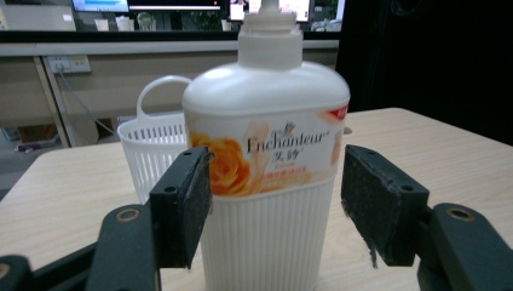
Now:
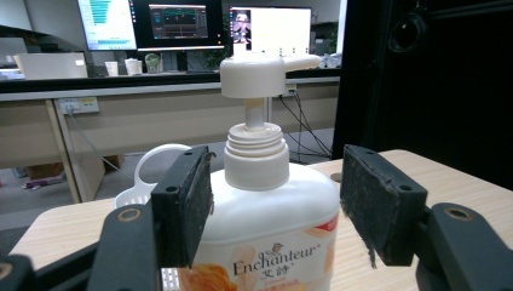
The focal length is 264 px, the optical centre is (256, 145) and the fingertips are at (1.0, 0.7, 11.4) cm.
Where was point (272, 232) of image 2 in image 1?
[286, 109]
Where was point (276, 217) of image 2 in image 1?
[289, 95]
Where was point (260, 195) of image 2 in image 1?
[273, 74]
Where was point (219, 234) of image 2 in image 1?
[234, 106]
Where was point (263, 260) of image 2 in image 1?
[275, 139]
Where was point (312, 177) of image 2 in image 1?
[323, 68]
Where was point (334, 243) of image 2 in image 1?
[341, 136]
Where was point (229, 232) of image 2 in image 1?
[243, 105]
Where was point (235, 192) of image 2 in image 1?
[248, 72]
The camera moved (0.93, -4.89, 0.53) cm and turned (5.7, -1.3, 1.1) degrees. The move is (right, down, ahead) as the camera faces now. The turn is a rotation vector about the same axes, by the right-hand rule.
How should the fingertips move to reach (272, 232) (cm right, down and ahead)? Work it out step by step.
Match in image 1: (286, 109)
Lens distortion: small
With the camera's turn undone = (286, 109) rotated by (-5.7, 1.3, -1.1) degrees = (291, 135)
Parallax in y = 135 - 232 = -97 px
Pixels from centre = 135 - 145 = -10 px
Depth = (focal length * move down - pixels from centre * move ahead) / parallax = (264 * (-4.89) - (-10) * 0.53) / (-97) = (-1290.96 - (-5.3)) / (-97) = -1285.66 / (-97) = 13.3 cm
Right of the camera = (x - centre x) * depth / focal length = (272 - 256) * 13.3 / 264 = 0.8 cm
Down from the camera = (y - centre y) * depth / focal length = (232 - 145) * 13.3 / 264 = 4.4 cm
Offset = (right, down, depth) - fingertips = (0.8, 4.4, 13.3) - (1.0, 0.7, 11.4) = (-0.2, 3.7, 1.9) cm
Would closing now pinch that exact spot? no
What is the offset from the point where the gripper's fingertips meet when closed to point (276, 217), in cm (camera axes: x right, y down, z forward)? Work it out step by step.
Match in image 1: (289, 95)
Lens distortion: small
With the camera's turn undone = (289, 95) rotated by (-5.7, 1.3, -1.1) degrees = (294, 121)
Parallax in y = 121 - 217 = -96 px
Pixels from centre = 121 - 145 = -24 px
Depth = (focal length * move down - pixels from centre * move ahead) / parallax = (264 * (-4.89) - (-24) * 0.53) / (-96) = (-1290.96 - (-12.72)) / (-96) = -1278.24 / (-96) = 13.3 cm
Right of the camera = (x - centre x) * depth / focal length = (276 - 256) * 13.3 / 264 = 1.0 cm
Down from the camera = (y - centre y) * depth / focal length = (217 - 145) * 13.3 / 264 = 3.6 cm
Offset = (right, down, depth) - fingertips = (1.0, 3.6, 13.3) - (1.0, 0.7, 11.4) = (0.0, 2.9, 1.9) cm
Would closing now pinch that exact spot? no
